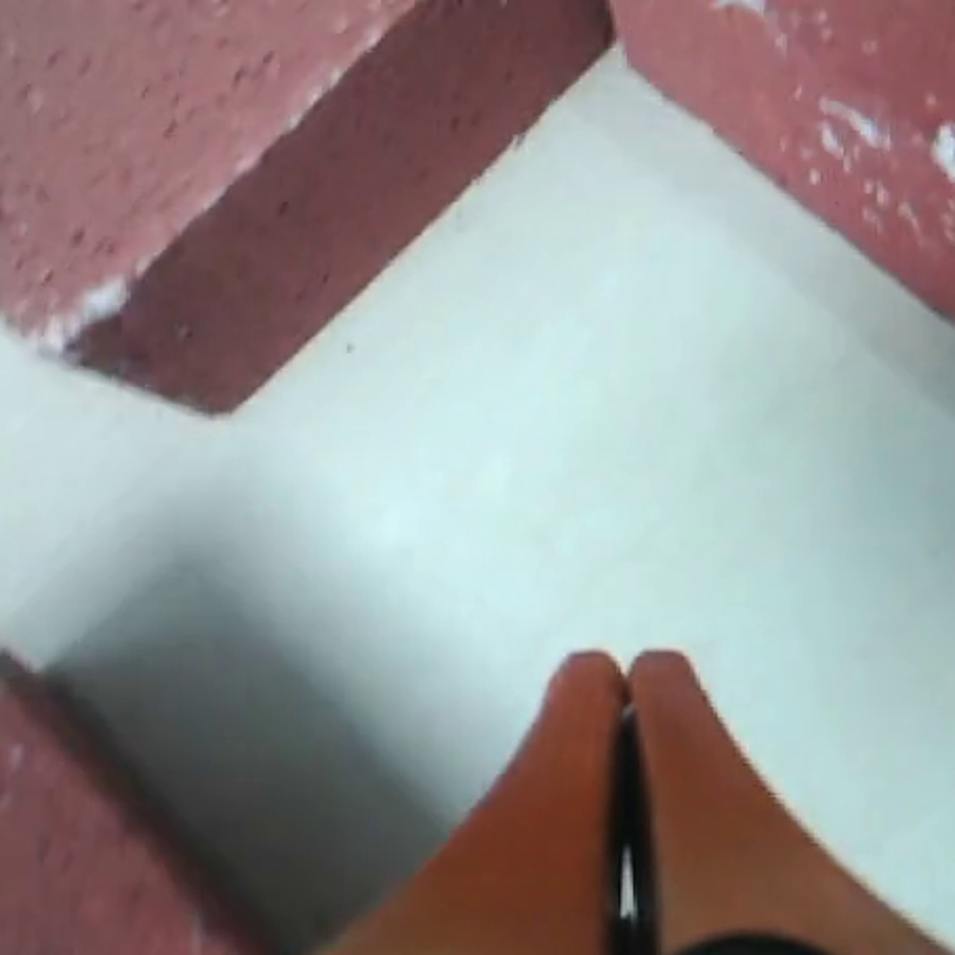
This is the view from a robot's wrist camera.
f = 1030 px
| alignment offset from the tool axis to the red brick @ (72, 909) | left: 74 mm and down: 35 mm |
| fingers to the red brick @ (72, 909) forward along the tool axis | 10 mm |
